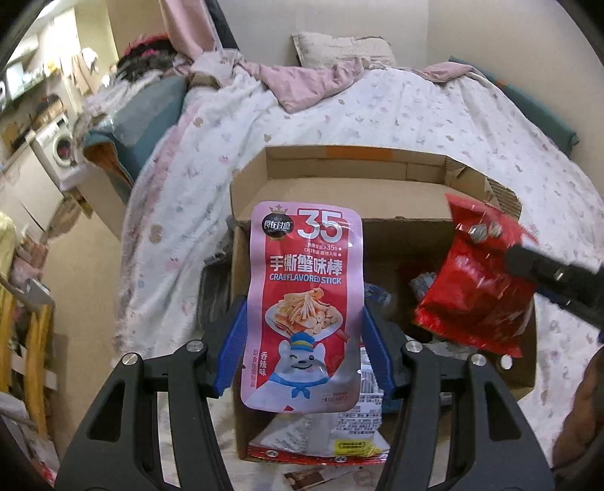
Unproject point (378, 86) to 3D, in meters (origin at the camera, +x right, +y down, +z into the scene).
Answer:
(0.250, -0.517, 0.617)

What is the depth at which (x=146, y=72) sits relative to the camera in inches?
17.35

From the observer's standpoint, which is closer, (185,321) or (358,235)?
(358,235)

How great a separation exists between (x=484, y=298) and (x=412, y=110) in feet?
2.05

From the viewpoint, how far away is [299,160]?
0.32 meters

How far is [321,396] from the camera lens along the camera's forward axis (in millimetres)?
92

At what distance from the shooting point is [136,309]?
247mm

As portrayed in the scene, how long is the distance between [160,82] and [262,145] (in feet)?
1.27

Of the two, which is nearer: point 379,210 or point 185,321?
point 379,210

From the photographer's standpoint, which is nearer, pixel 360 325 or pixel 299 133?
pixel 360 325

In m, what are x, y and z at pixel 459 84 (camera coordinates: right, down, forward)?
(0.708, -0.719, 0.688)

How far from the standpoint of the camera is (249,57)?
1028mm

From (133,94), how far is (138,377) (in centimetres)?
66.5

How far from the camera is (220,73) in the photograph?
525 millimetres

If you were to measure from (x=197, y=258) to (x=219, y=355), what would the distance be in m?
0.26

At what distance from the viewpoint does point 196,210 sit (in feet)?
1.09

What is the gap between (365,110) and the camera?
1.749ft

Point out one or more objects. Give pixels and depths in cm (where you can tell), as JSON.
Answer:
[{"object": "pillow", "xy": [340, 49], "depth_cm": 97.9}, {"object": "red bag", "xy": [476, 280], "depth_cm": 11.5}, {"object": "washing machine", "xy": [60, 147]}, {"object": "pink crab-flavored stick packet", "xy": [306, 302], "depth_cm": 10.8}, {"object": "white patterned quilt", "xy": [415, 113], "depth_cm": 52.6}, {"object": "open cardboard box", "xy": [355, 166], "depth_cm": 32.0}]
